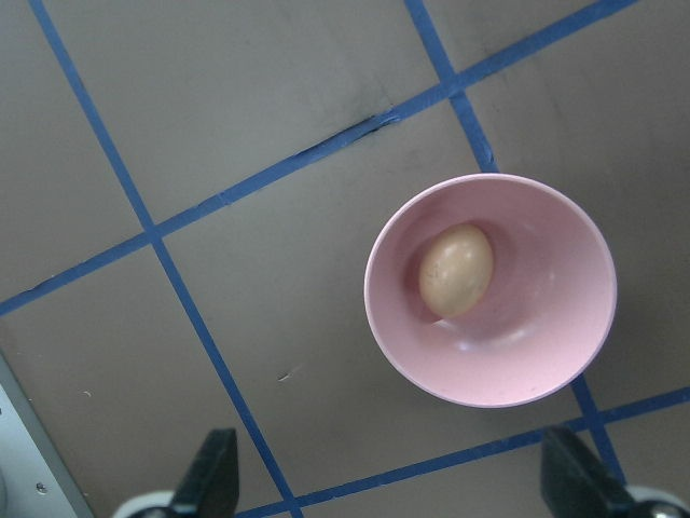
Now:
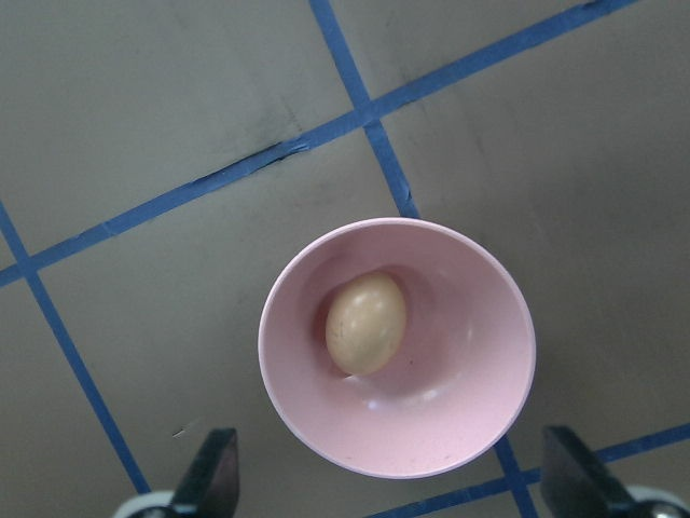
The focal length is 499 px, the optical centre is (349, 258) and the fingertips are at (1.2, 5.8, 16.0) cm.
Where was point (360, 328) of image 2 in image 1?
[451, 276]
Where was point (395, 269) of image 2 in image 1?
[481, 223]
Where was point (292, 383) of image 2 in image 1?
[392, 327]
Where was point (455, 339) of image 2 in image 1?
[537, 286]
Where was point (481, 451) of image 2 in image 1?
[564, 383]
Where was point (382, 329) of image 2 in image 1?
[470, 277]
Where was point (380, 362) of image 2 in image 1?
[468, 307]
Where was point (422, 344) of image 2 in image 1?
[505, 292]
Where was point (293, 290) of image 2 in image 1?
[392, 245]
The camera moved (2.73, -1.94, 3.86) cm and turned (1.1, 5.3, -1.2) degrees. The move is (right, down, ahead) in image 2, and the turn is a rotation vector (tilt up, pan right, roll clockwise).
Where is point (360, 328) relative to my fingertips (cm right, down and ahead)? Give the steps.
Same point in image 1: (451, 276)
Lens distortion: small
Without the rotation = (451, 276) rotated by (-1.1, -5.3, 1.2) degrees = (403, 287)
Disparity in x = 403 − 360 = 43 px
Pixels from centre = 403 − 349 = 54 px
Depth = (focal length × move right − pixels from centre × move ahead) ÷ disparity = (499 × 2.73 − 54 × 3.86) ÷ 43 = (1362.27 − 208.44) ÷ 43 = 1153.83 ÷ 43 = 26.8 cm
Right of the camera = (x − centre x) × depth ÷ focal length = (360 − 349) × 26.8 ÷ 499 = 0.6 cm
Down from the camera = (y − centre y) × depth ÷ focal length = (328 − 258) × 26.8 ÷ 499 = 3.8 cm
From the fingertips = (right, down, depth) − fingertips = (0.6, 3.8, 26.8) − (1.2, 5.8, 16.0) = (-0.6, -2.0, 10.8) cm
Between the fingers? no
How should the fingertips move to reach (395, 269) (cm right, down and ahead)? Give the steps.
Same point in image 1: (481, 223)
Lens distortion: small
Without the rotation = (481, 223) rotated by (-1.1, -5.3, 1.2) degrees = (433, 235)
Disparity in x = 433 − 395 = 38 px
Pixels from centre = 433 − 349 = 84 px
Depth = (focal length × move right − pixels from centre × move ahead) ÷ disparity = (499 × 2.73 − 84 × 3.86) ÷ 38 = (1362.27 − 324.24) ÷ 38 = 1038.03 ÷ 38 = 27.3 cm
Right of the camera = (x − centre x) × depth ÷ focal length = (395 − 349) × 27.3 ÷ 499 = 2.5 cm
Down from the camera = (y − centre y) × depth ÷ focal length = (269 − 258) × 27.3 ÷ 499 = 0.6 cm
From the fingertips = (right, down, depth) − fingertips = (2.5, 0.6, 27.3) − (1.2, 5.8, 16.0) = (1.3, -5.2, 11.3) cm
Between the fingers? no
